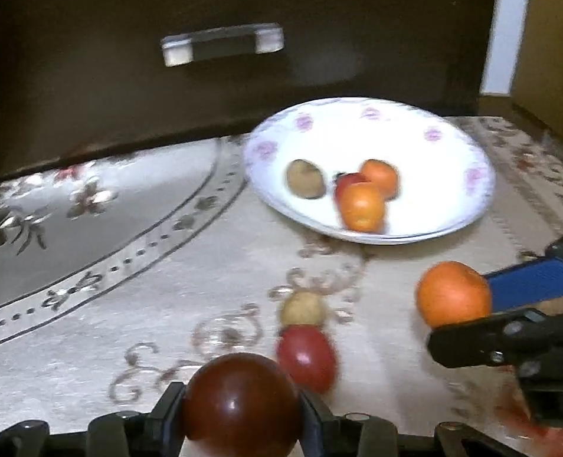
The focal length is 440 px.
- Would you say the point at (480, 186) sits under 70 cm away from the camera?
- yes
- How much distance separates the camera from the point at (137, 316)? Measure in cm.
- The point at (137, 316) sits about 23.9 cm away.
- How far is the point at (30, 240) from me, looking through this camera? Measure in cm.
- Around 29.0 cm.
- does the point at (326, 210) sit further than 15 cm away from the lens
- yes
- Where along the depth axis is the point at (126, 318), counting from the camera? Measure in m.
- Close to 0.238 m.
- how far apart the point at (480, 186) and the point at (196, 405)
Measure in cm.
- Best guess: 25.1 cm.
